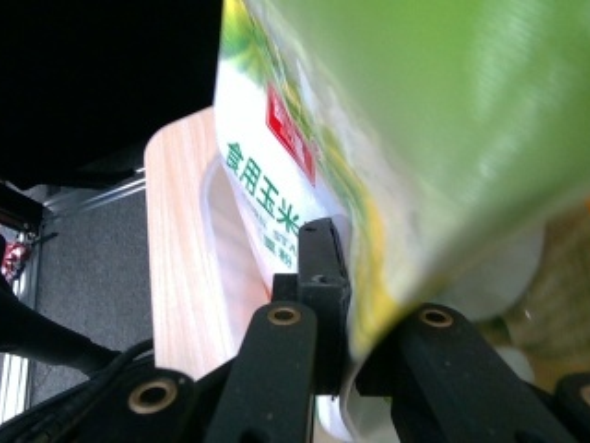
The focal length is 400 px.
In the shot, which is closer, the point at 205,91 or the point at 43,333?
the point at 43,333

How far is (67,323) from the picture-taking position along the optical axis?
102.9 cm

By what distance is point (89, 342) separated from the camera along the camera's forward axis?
1.565 feet

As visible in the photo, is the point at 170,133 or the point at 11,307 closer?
the point at 170,133

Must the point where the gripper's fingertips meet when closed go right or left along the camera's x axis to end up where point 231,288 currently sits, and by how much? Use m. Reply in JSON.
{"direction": "left", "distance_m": 0.049}

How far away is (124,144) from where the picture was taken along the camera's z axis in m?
1.007

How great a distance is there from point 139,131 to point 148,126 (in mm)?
30

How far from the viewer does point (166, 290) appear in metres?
0.265

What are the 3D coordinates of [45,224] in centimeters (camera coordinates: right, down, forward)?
(-74.7, 0.8, 119.5)

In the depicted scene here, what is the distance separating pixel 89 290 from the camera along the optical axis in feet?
3.475

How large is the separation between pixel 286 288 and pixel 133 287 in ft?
3.422

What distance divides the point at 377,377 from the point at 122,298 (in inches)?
41.90

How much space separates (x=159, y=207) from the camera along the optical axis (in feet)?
0.967

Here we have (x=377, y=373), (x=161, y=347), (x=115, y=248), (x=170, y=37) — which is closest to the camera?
(x=377, y=373)

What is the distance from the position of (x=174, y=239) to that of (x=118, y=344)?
2.686 ft

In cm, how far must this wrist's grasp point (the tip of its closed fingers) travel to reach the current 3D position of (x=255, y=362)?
5.7

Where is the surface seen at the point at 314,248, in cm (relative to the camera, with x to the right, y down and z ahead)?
(0.4, 0.6, 9.2)

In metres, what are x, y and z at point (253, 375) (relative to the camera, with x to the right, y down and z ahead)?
(-0.006, 0.022, 0.057)

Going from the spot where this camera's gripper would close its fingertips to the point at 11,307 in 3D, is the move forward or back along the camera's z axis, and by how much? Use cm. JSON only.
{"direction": "forward", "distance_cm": 24.7}

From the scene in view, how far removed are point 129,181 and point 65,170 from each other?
0.613 ft

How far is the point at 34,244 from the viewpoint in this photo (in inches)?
45.46

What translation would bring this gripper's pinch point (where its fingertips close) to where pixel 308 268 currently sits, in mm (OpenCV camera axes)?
(-6, 3, -28)

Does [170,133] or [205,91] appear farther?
[205,91]

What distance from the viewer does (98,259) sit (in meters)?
1.098

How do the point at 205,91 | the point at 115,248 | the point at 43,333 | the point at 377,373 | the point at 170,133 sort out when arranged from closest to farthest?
the point at 377,373
the point at 170,133
the point at 43,333
the point at 205,91
the point at 115,248

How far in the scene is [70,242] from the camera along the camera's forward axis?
3.756 feet
